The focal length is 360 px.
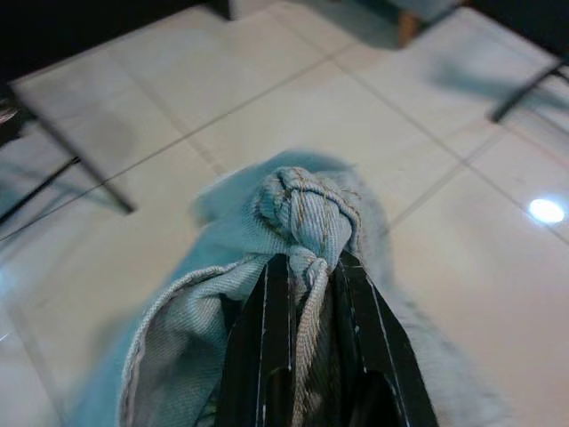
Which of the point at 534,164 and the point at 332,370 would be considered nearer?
the point at 332,370

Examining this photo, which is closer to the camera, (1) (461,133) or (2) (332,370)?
(2) (332,370)

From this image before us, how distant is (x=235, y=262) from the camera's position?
10.7 cm

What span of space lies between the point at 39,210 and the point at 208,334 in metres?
0.971

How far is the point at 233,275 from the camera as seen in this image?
10.3 cm

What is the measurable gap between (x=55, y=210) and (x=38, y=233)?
64 mm

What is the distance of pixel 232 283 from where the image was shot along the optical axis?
0.102 meters

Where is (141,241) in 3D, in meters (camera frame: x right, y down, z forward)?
(-0.343, 0.066, 0.849)

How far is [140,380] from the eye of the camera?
88mm

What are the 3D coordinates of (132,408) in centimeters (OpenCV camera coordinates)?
(-3.8, 4.8, 8.8)

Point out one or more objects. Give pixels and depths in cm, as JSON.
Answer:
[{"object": "light blue denim garment", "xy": [307, 208], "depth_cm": 10.2}]

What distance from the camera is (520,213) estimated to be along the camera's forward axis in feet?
3.050

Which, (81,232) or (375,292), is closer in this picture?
(375,292)

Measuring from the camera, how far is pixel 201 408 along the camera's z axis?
0.090 m

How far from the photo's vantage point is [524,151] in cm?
102.2

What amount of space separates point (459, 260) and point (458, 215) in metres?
0.121

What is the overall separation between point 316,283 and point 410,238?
847 millimetres

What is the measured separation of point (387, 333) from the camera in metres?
0.072
